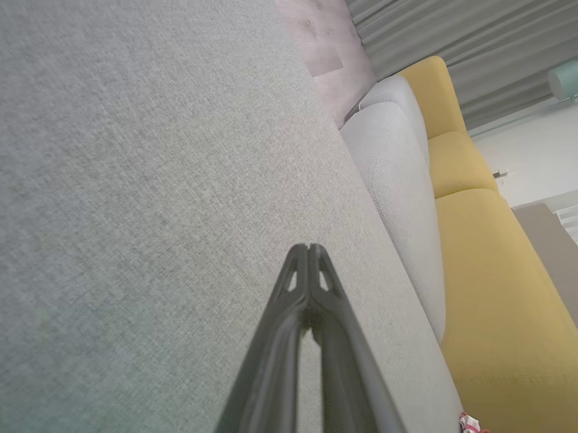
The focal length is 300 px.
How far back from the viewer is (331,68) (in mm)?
1834

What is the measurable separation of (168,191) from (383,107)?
1.36m

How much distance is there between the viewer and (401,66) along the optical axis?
315.0 centimetres

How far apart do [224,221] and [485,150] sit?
119.98 inches

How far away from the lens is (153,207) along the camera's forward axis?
140 millimetres

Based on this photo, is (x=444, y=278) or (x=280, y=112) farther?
(x=444, y=278)

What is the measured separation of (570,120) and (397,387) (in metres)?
3.07

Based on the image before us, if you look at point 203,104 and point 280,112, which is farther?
point 280,112

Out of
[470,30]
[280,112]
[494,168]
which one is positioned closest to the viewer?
[280,112]

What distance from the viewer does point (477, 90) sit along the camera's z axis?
3.02m

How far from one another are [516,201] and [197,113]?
211.1 cm

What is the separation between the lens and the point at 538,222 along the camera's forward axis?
1.46 meters

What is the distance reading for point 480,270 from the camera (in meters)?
0.99

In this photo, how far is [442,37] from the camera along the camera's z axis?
9.554ft

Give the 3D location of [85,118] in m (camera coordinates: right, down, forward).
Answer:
(-0.085, -0.041, 0.127)

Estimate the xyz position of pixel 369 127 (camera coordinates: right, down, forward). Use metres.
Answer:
(0.278, -0.305, 1.008)

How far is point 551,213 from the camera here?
1.46m

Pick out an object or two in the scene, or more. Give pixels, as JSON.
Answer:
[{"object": "garment", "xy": [469, 424]}]
